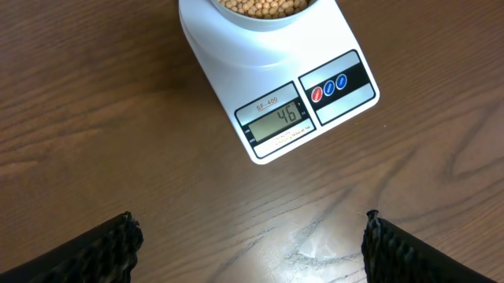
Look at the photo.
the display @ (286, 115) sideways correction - right 1.3 inches
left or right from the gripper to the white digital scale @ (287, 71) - right
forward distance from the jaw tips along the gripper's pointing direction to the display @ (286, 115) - 6.8 inches
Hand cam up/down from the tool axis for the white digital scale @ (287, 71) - up
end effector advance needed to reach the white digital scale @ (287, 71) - 7.4 inches
